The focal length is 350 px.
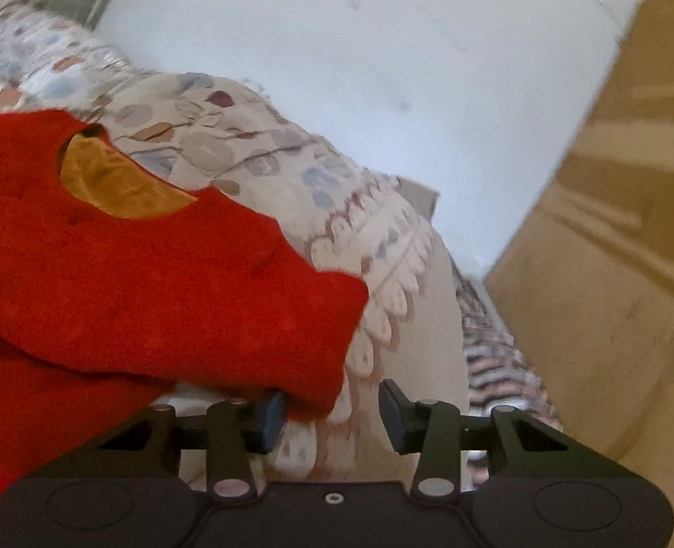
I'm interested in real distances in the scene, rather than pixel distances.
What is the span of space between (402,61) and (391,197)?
0.869m

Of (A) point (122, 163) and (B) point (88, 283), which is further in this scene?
(A) point (122, 163)

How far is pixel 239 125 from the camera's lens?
457 mm

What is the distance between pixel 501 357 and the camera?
0.435m

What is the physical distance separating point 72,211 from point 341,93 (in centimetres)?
116.3

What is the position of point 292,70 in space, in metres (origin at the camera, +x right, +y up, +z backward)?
(-0.165, 0.776, -1.154)

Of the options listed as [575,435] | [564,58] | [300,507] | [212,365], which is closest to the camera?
[300,507]

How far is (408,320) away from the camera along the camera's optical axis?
12.51 inches

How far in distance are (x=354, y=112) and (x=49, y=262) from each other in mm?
1205

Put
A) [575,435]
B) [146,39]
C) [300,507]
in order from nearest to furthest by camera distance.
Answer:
[300,507]
[575,435]
[146,39]

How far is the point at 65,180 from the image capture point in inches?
8.59

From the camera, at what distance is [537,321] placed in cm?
80.0

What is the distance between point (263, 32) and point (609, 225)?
134.1 centimetres

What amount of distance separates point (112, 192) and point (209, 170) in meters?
0.133

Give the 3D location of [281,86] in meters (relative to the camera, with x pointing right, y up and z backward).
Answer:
(-0.208, 0.715, -1.182)

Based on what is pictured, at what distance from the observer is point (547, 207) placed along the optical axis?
3.418 ft

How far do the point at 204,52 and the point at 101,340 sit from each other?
148.4 cm

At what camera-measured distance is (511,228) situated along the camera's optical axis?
3.946 ft

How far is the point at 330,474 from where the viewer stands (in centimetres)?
15.0

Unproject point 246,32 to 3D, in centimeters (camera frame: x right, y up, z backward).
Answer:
(-35.3, 97.4, -111.9)

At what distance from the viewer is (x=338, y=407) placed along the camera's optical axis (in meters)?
0.192

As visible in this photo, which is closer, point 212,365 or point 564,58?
point 212,365

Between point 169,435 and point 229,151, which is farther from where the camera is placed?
point 229,151
